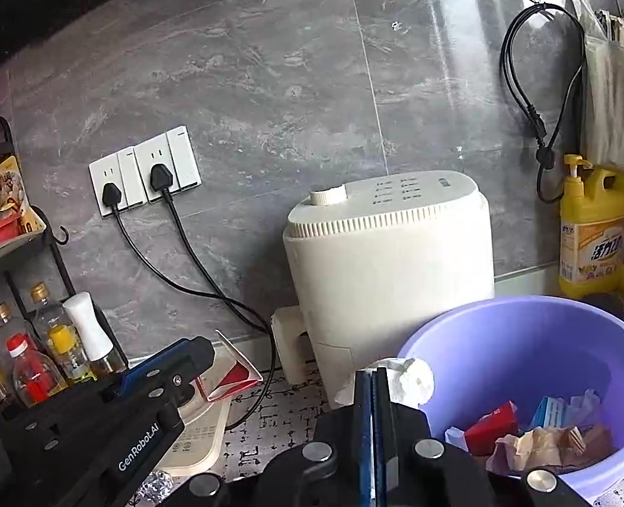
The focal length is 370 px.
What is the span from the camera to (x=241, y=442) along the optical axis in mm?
421

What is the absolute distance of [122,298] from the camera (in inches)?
21.87

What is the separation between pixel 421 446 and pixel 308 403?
0.425 meters

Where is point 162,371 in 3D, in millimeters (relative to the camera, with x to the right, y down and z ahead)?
(-70, 51, 151)

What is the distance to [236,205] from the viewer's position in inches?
20.22

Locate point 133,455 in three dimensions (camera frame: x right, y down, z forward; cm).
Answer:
(-6.0, 6.2, 9.3)

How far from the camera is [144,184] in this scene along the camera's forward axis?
491 mm

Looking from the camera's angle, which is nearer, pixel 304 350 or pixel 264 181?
pixel 304 350

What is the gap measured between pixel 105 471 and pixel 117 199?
48.7cm

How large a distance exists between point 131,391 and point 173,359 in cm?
3.8

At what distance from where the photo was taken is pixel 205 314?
0.566m

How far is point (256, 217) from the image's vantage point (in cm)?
52.0

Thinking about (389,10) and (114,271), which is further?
(114,271)

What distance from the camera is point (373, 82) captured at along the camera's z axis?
461 mm

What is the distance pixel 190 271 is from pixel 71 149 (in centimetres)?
29.0

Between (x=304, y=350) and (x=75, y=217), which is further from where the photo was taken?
(x=75, y=217)

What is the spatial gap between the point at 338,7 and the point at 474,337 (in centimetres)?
45.5

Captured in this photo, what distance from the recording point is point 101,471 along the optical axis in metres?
0.081

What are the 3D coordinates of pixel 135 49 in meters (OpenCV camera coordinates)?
(-0.272, -0.304, 0.433)

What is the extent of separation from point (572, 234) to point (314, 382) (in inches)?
18.05

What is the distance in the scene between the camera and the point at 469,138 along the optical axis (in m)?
0.482
